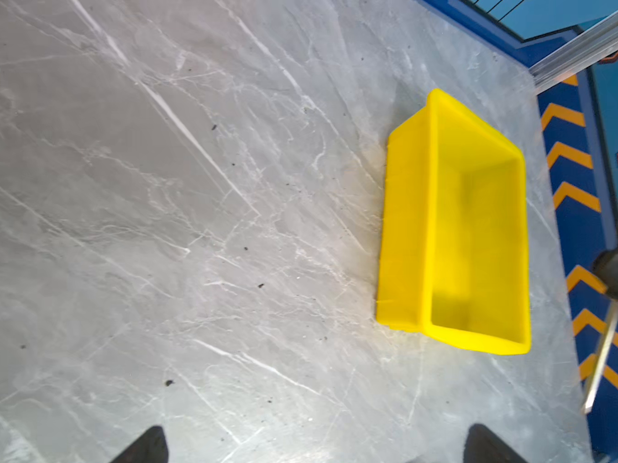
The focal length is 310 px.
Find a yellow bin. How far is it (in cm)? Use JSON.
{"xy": [453, 270], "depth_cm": 39.9}
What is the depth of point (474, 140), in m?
0.354
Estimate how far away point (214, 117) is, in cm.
27.0
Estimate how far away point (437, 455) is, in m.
0.352
